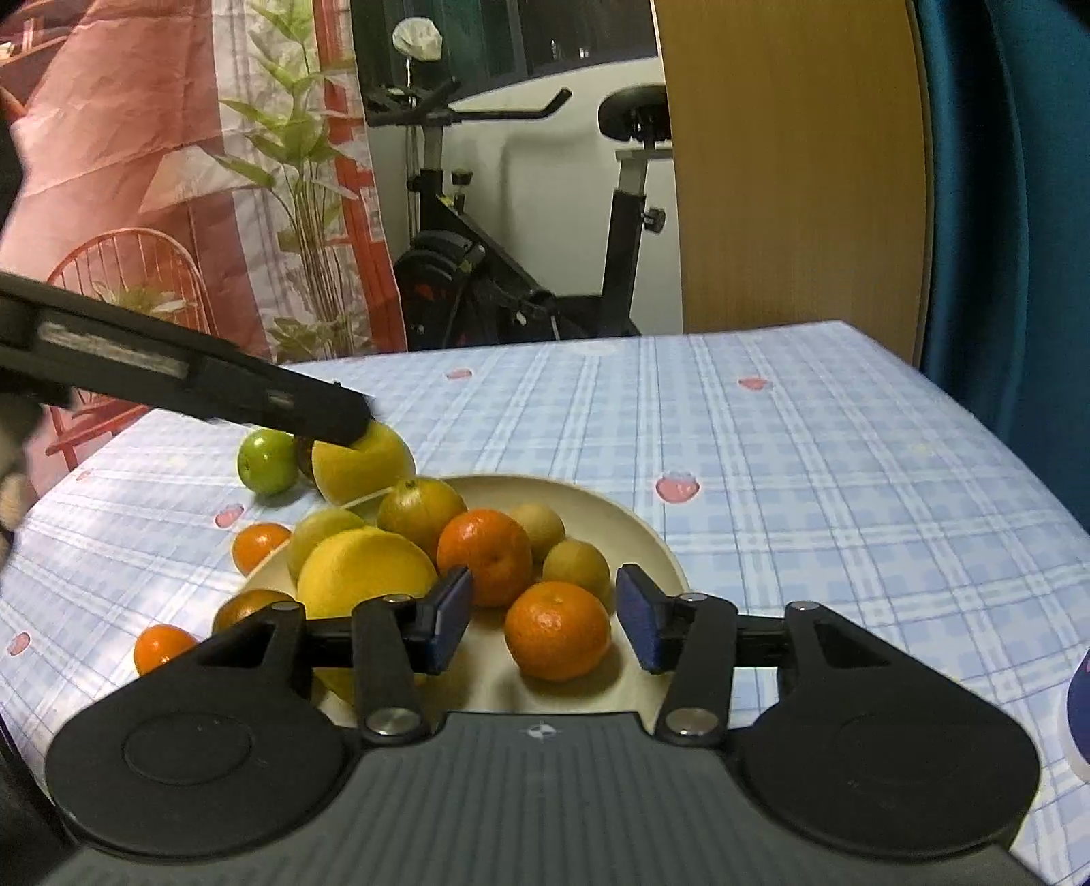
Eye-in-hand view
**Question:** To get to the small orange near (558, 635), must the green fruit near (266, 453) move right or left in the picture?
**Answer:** right

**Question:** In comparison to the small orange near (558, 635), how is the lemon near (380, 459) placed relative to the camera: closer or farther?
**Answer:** farther

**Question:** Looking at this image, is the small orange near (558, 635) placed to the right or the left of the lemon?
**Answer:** right

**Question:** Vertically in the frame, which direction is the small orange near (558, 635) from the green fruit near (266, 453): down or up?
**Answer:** down

